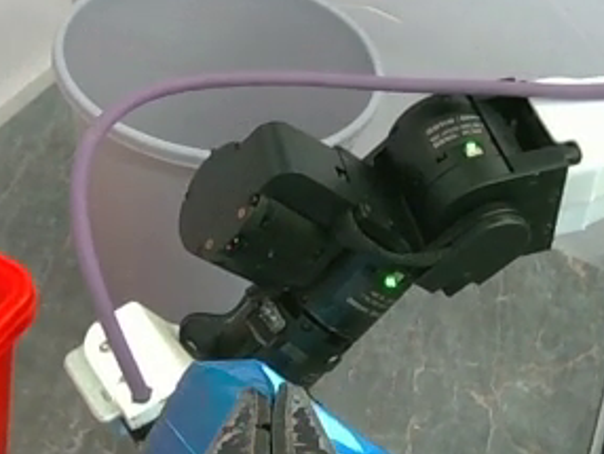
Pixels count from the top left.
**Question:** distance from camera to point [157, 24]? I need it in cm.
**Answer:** Its depth is about 70.9 cm.

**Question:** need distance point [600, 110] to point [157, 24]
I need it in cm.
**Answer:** roughly 43.1 cm

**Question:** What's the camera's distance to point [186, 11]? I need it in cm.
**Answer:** 71.5 cm from the camera.

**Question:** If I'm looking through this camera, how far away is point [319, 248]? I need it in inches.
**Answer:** 14.5 in from the camera.

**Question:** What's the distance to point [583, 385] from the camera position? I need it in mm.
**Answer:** The camera is 809 mm from point [583, 385].

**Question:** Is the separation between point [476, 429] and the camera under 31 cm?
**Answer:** no

